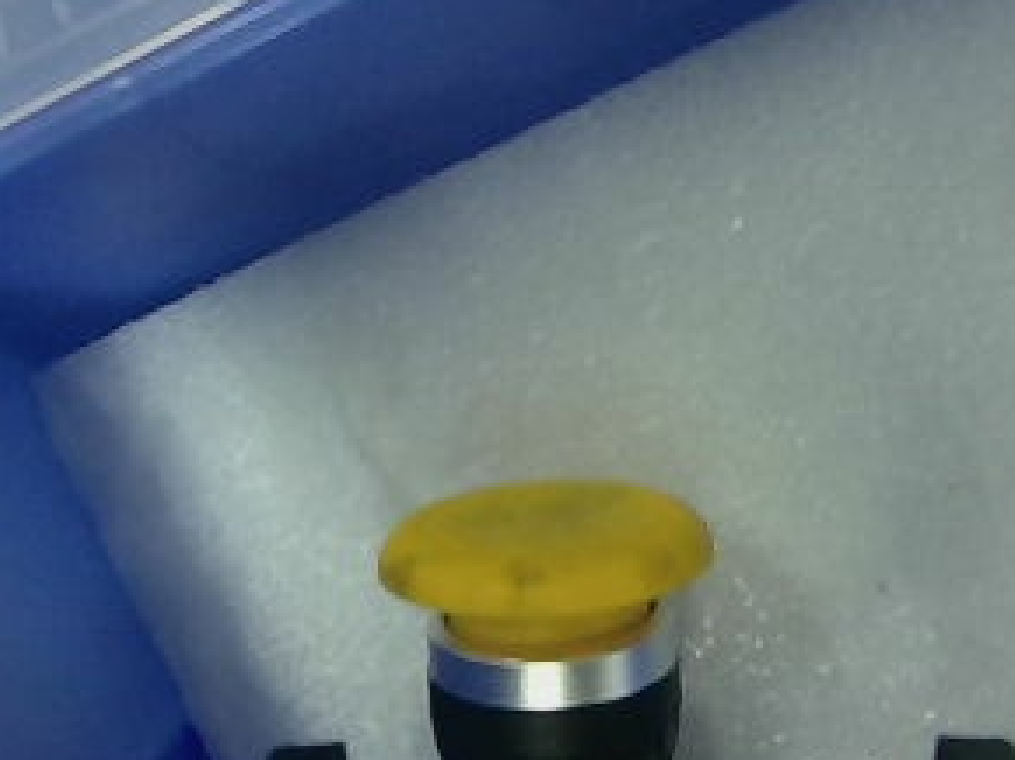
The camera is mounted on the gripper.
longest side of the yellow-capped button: 4 cm
